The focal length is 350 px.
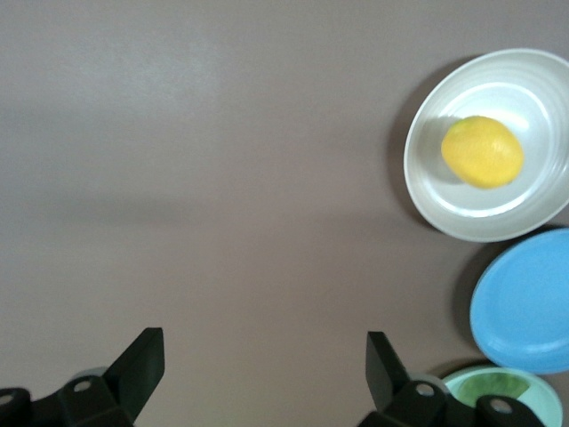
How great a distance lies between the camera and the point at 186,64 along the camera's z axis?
1.188 feet

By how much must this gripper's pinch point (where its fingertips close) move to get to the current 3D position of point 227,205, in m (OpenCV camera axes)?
(-0.061, -0.077, 0.244)

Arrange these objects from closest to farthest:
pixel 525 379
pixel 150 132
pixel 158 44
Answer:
pixel 158 44
pixel 150 132
pixel 525 379

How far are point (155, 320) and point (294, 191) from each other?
259 millimetres

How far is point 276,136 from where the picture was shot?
1.254 feet

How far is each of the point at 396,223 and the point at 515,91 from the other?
18.2 centimetres

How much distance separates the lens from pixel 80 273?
44.3cm

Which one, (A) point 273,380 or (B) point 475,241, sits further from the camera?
(A) point 273,380

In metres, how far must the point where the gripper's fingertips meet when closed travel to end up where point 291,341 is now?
0.319

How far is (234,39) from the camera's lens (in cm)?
35.4

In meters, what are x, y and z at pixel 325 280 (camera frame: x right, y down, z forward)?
(0.049, 0.080, 0.436)

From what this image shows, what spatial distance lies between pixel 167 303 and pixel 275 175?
22.4 centimetres

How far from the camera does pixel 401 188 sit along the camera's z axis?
0.396 m

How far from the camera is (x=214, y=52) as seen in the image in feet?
1.174

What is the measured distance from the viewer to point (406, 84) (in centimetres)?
36.2

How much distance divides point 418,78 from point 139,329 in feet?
1.524

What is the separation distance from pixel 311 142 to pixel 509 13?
0.758 ft

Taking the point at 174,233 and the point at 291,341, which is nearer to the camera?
the point at 174,233

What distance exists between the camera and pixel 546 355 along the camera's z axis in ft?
1.467

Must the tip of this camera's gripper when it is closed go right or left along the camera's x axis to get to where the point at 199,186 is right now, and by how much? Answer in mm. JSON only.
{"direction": "left", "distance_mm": 92}

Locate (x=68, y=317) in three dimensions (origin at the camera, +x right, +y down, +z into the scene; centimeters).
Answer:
(-29.8, 13.6, 46.4)

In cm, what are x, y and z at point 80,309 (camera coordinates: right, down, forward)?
(-27.8, 12.3, 46.0)

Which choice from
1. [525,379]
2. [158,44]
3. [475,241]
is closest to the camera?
[158,44]

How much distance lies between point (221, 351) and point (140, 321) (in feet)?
0.383

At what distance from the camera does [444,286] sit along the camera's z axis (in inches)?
17.07

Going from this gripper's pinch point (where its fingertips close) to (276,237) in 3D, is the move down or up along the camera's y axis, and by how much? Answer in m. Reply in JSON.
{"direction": "up", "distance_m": 0.037}

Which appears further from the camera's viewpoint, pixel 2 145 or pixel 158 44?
pixel 2 145
